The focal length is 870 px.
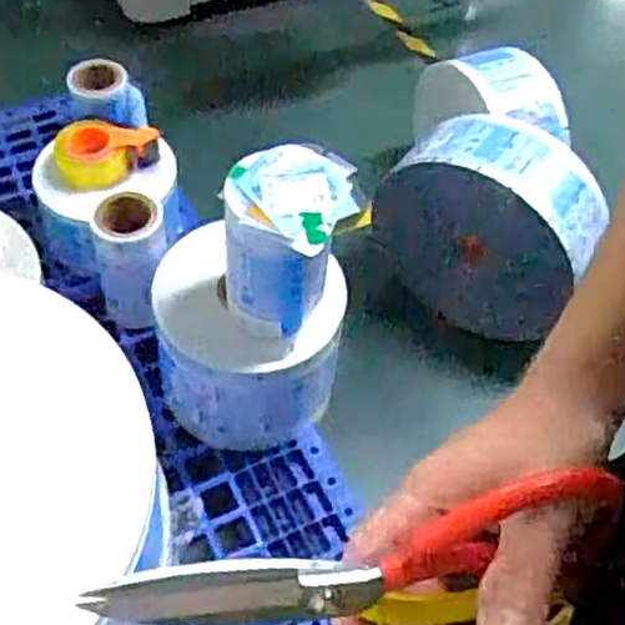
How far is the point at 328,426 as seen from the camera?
1337mm

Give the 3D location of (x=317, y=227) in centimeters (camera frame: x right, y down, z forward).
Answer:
(0.6, -9.9, 100.3)

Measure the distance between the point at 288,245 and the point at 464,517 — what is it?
68.9 cm

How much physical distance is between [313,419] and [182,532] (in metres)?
0.243

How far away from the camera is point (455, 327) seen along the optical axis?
4.570ft

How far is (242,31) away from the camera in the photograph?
6.786 feet

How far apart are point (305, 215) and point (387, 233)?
314 mm

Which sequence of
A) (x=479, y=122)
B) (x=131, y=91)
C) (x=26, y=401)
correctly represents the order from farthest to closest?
(x=131, y=91) → (x=479, y=122) → (x=26, y=401)

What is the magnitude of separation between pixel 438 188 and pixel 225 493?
0.547 metres

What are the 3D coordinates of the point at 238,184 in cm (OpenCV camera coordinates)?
(-8.7, -15.2, 101.8)

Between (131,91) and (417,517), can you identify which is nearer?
(417,517)

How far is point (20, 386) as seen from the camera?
728 mm

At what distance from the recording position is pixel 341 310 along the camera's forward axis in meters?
1.251

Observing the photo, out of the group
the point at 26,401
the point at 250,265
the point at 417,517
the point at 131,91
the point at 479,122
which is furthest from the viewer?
the point at 131,91

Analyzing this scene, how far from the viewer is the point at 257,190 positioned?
1.022m

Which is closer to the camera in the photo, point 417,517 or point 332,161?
point 417,517

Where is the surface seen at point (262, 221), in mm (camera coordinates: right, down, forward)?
(-57, -104, 986)

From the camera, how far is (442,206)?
1.312 meters

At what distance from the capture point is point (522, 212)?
4.498 ft

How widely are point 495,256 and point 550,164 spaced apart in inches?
7.02

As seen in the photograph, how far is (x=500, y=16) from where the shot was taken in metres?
2.462

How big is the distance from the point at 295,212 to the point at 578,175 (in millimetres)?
596

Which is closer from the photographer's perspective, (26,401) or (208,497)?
(26,401)
